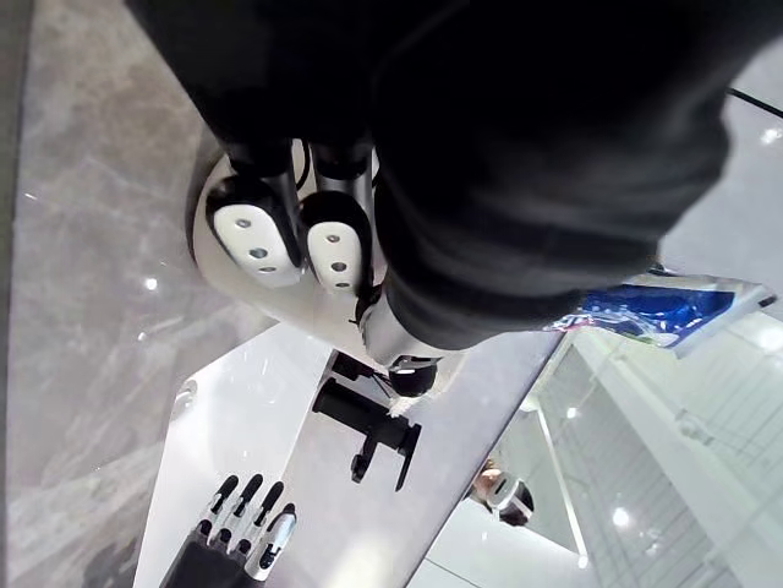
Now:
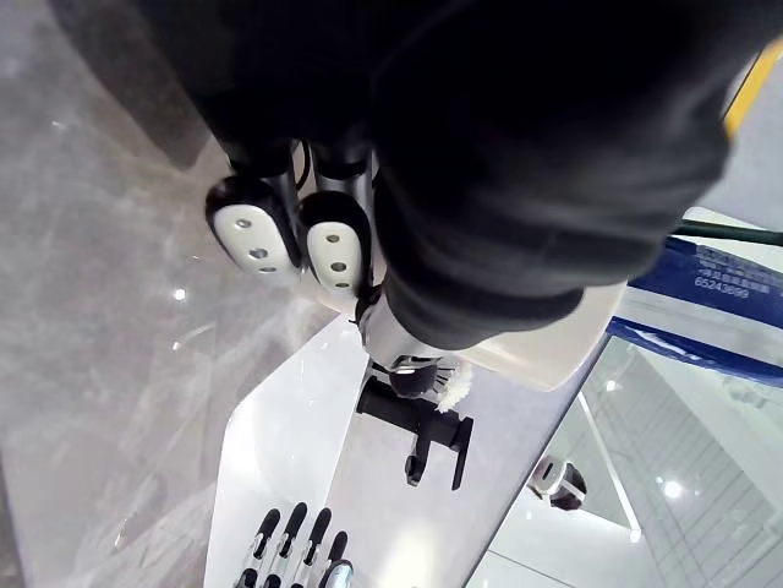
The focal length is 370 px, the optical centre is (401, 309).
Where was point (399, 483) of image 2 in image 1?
[345, 481]
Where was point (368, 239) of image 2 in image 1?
on the gripper
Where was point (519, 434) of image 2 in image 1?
[463, 444]
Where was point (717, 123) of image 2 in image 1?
on the gripper
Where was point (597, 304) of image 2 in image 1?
hidden
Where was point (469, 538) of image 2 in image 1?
[410, 543]
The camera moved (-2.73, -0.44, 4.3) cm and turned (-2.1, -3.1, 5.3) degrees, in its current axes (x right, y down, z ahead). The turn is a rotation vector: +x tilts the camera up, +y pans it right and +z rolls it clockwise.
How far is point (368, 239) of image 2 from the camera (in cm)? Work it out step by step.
Same point in image 1: it moves with the camera, so can't triangulate
Depth by eye ~ 9.9 cm
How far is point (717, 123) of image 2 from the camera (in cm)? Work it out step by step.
Same point in image 1: it moves with the camera, so can't triangulate
Depth by eye ~ 4.6 cm
